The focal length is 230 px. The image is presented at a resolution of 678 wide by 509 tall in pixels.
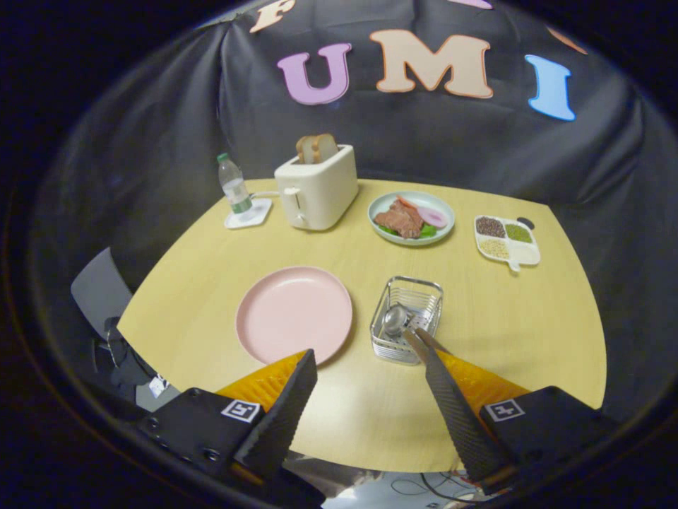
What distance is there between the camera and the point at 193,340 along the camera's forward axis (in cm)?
37.3

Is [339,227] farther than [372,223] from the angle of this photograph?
Yes

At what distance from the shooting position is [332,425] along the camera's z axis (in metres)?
0.239

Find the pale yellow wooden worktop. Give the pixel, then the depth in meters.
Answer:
(522, 332), 0.288 meters

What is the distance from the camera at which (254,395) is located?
84 millimetres

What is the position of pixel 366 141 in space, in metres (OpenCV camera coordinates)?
(0.078, -0.442, 0.693)

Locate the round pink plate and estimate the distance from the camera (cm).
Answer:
[294, 313], 39.5 cm

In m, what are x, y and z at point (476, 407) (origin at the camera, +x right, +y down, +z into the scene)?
(0.054, 0.074, 0.062)

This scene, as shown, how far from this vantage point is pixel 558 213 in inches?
21.84

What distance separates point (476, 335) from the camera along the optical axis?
30.9cm

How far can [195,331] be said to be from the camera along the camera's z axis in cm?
38.9

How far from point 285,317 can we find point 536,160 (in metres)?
0.866

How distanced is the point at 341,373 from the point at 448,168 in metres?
0.738

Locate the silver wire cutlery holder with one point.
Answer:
(407, 319)

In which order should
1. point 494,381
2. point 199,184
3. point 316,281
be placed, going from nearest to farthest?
point 494,381, point 316,281, point 199,184

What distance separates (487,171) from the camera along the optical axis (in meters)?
0.603

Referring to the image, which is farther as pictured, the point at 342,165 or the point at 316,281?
the point at 342,165

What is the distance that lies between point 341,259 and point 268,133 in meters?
0.702

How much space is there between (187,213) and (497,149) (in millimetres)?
1293

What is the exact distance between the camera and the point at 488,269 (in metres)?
0.407
